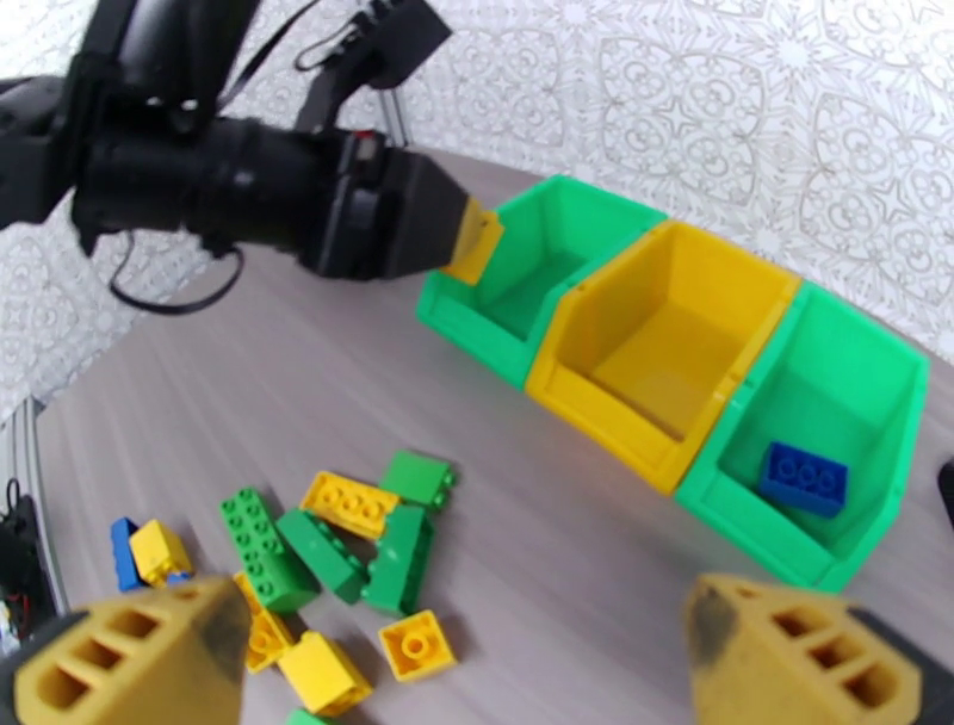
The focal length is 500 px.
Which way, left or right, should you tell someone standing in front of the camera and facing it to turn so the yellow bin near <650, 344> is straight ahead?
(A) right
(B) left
(B)
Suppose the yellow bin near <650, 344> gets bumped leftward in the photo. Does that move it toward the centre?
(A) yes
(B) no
(A)
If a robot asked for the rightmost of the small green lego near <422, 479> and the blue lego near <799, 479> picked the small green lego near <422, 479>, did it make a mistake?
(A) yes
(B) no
(A)
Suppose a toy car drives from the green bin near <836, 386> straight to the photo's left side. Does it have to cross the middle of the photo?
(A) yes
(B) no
(A)
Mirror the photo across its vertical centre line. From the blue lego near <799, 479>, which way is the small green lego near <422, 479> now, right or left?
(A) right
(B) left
(A)
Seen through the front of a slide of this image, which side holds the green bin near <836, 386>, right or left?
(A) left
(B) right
(B)
